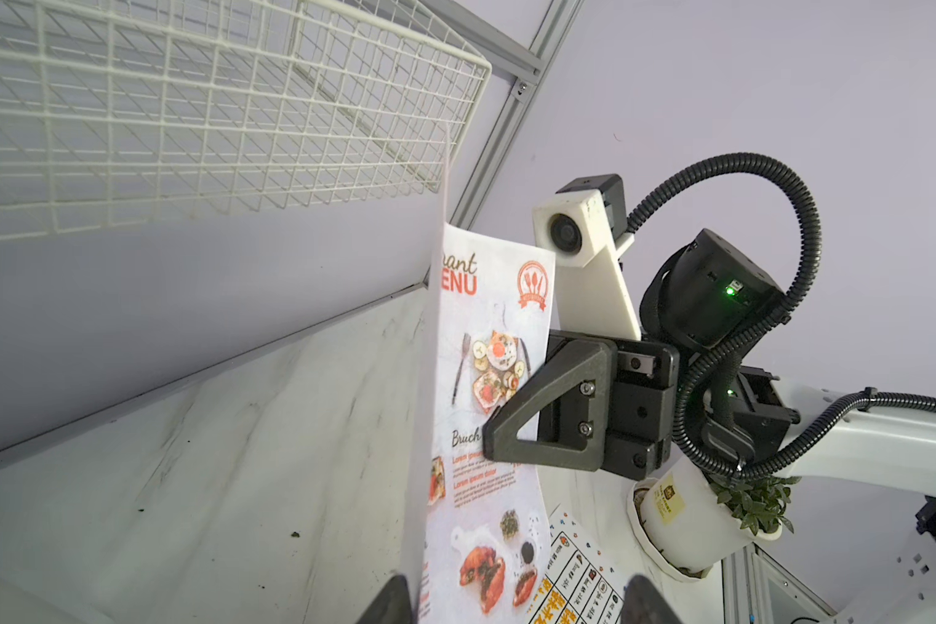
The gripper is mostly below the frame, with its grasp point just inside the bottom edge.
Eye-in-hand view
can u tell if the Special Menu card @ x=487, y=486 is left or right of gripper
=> Left
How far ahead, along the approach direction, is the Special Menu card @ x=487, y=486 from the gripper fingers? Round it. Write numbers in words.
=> Eight centimetres
